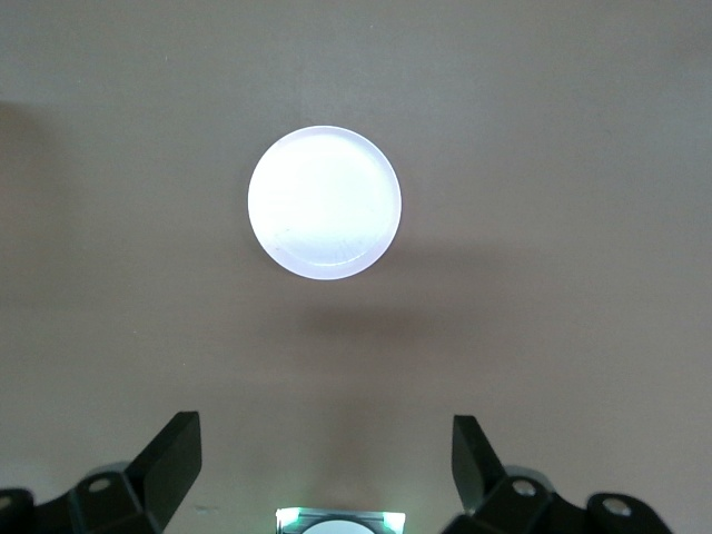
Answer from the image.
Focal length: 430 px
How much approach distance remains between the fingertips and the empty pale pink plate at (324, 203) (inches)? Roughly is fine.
approx. 15 in
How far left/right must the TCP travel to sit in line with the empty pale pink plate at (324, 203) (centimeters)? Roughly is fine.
3 cm to the left
